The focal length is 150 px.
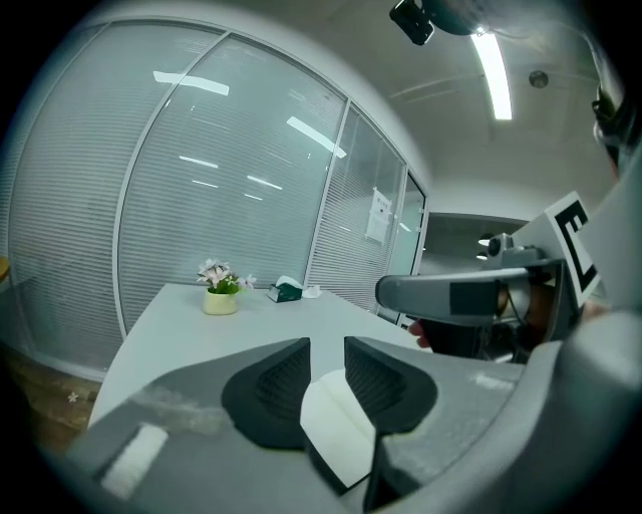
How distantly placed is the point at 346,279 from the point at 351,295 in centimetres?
18.8

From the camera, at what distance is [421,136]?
1734 mm

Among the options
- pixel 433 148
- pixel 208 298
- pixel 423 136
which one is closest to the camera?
pixel 208 298

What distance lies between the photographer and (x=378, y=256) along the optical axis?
1490mm

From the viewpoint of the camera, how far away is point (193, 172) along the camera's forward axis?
20.11 inches

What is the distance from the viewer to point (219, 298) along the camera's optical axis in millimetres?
446

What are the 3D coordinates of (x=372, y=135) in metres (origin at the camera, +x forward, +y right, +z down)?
(1.150, 0.456, -1.189)

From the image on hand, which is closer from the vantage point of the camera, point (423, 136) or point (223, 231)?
point (223, 231)

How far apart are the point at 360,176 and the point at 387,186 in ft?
1.419

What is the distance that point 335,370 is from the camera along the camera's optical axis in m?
0.324

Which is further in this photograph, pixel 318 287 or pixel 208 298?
pixel 318 287

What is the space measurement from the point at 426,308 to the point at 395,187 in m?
1.797

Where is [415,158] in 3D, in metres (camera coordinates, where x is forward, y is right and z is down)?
(1.671, 1.266, -1.425)

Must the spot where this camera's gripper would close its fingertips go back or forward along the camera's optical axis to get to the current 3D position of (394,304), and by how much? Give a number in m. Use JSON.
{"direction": "back", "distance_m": 0.019}

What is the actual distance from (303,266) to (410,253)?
5.851 ft

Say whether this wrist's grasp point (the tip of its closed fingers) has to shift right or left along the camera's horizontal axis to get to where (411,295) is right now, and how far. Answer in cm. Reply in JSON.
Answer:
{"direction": "right", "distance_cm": 4.6}

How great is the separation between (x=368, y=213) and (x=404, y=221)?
2.688 feet

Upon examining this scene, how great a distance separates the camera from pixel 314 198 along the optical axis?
3.089 feet

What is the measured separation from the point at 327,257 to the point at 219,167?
85.7 cm

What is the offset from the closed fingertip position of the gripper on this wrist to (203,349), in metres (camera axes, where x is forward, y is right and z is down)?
(0.171, -0.305, 0.165)

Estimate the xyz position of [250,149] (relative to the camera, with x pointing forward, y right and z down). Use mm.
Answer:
(642, -388, -587)

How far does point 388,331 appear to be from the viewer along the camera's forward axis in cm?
60.0

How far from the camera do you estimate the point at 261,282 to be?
32.88 inches

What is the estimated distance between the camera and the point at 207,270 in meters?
0.452

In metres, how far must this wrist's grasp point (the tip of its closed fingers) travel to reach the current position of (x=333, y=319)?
0.563

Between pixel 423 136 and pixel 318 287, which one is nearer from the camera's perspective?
pixel 318 287

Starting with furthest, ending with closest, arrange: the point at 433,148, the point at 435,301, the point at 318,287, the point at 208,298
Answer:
the point at 433,148
the point at 318,287
the point at 208,298
the point at 435,301
